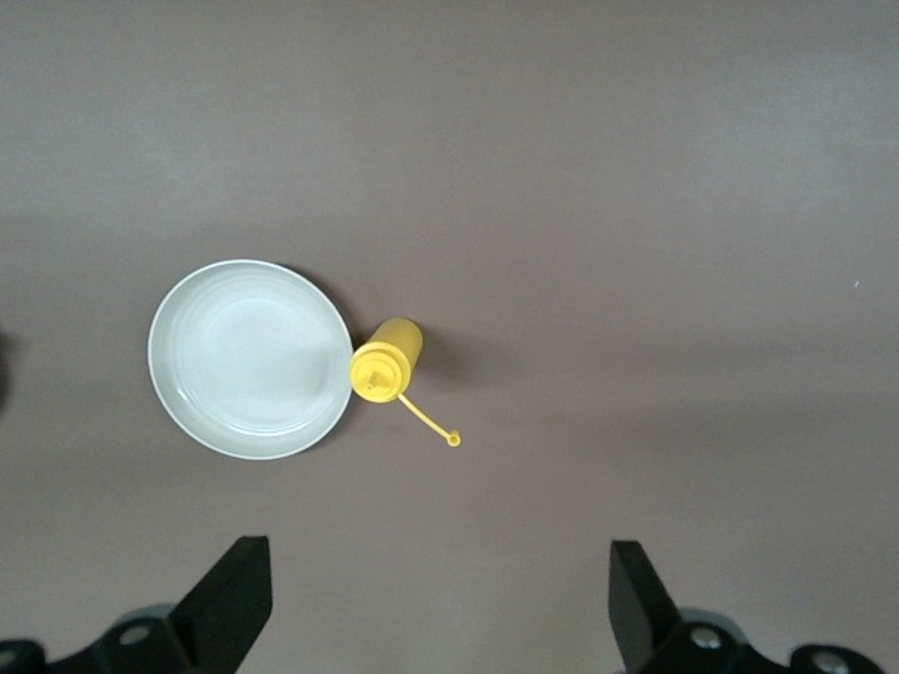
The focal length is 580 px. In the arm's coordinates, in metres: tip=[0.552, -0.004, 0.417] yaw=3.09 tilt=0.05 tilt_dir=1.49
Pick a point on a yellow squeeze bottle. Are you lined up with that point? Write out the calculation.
Yellow squeeze bottle: at (381, 366)
Where the gripper would land: (468, 332)
Offset right in the image ≈ -0.063 m
Offset up in the image ≈ -0.002 m
Image right, in the arm's axes = (cos(yaw), sin(yaw)) = (cos(3.09), sin(3.09)) = (-0.999, 0.052)
Image up, in the arm's axes = (-sin(yaw), cos(yaw)) = (-0.052, -0.999)
Move = offset right × image right + offset up × image up = -0.063 × (-0.999, 0.052) + (-0.002) × (-0.052, -0.999) = (0.063, -0.001) m
New position = tip + move = (0.552, -0.004) + (0.063, -0.001) = (0.615, -0.005) m
Length of the move = √(0.063² + (-0.001)²) = 0.063 m
Lined up (within 0.02 m)? 0.063 ≥ 0.02, so no
